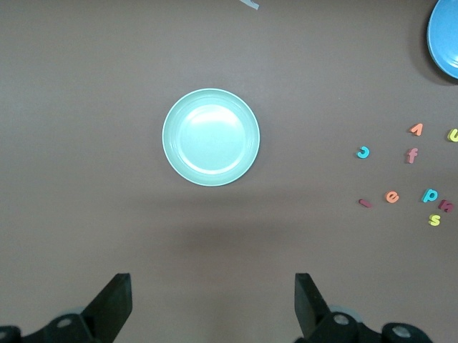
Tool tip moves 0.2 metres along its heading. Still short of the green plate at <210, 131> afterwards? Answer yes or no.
yes
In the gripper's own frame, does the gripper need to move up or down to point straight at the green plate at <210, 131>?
up
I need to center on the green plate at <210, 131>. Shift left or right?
left
